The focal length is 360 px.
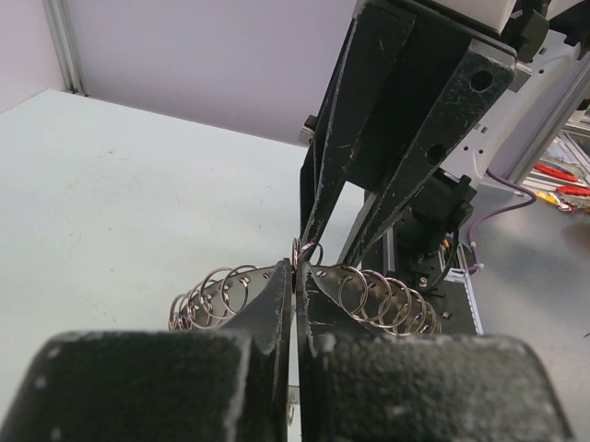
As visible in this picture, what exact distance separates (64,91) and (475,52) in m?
0.946

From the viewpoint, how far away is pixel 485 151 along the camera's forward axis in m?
0.454

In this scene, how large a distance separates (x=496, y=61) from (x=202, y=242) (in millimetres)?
449

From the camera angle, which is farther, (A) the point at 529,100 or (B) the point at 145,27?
(B) the point at 145,27

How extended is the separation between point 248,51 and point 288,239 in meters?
0.426

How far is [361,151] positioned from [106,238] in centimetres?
44.3

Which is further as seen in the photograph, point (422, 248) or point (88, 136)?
point (88, 136)

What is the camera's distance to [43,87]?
2.501 feet

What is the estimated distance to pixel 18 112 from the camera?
0.690 m

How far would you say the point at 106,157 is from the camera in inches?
24.90

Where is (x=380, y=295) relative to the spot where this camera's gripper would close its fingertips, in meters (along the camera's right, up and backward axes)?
(0.043, -0.018, -0.032)

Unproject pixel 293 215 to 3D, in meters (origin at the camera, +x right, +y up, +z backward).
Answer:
(-0.008, 0.015, -0.602)

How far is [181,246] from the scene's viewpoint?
0.510m

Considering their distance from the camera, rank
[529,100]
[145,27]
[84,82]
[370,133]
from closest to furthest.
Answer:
[370,133] → [529,100] → [145,27] → [84,82]

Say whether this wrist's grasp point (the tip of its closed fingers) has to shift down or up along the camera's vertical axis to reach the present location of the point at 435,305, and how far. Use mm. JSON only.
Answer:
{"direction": "down", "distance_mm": 95}

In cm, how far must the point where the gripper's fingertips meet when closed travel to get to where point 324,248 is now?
41.0

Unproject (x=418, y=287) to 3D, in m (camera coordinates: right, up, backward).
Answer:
(0.170, -0.090, -0.506)

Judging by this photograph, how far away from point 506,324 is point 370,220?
428 millimetres

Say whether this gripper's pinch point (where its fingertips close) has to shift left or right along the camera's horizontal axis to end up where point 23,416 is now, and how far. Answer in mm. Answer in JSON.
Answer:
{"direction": "left", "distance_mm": 21}

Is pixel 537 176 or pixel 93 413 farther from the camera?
pixel 537 176

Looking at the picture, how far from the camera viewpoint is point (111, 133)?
0.694 meters

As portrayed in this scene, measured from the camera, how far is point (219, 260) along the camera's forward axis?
50.3 cm

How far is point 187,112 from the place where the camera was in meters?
0.841

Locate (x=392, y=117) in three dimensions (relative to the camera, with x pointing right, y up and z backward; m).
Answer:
(0.043, 0.049, -0.165)

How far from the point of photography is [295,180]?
0.678 m

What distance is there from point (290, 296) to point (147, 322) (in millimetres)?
364

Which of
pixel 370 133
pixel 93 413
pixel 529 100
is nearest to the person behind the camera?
pixel 93 413
